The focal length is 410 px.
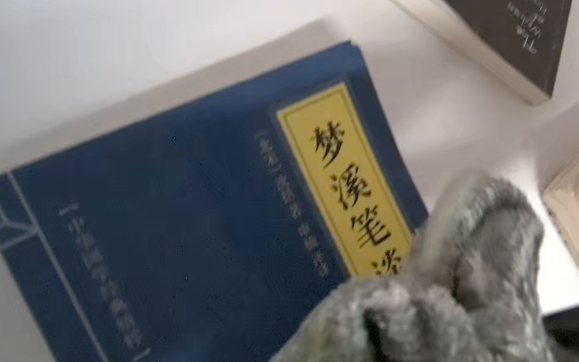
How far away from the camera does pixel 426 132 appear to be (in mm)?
194

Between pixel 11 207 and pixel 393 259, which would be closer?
pixel 11 207

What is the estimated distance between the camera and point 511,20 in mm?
200

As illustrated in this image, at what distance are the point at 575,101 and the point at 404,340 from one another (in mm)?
225

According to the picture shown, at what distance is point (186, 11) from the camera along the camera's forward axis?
0.565 feet

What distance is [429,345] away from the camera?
0.081m

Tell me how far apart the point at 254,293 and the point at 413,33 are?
0.137m

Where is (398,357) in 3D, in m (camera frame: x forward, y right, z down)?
(0.085, 0.023, 0.034)

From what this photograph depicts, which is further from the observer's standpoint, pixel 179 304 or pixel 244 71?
pixel 244 71

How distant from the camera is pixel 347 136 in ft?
0.551

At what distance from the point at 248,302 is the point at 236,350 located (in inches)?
0.58

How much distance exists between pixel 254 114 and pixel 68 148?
56 millimetres

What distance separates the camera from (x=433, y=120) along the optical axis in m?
0.196

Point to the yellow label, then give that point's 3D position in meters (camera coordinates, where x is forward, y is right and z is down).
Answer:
(343, 181), at (0.166, 0.023, 0.000)

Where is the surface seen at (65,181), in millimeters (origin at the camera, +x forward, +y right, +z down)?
(150, -65, -1)

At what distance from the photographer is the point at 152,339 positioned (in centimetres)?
14.9

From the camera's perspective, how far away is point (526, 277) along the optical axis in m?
0.087

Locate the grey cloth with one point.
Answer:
(482,293)
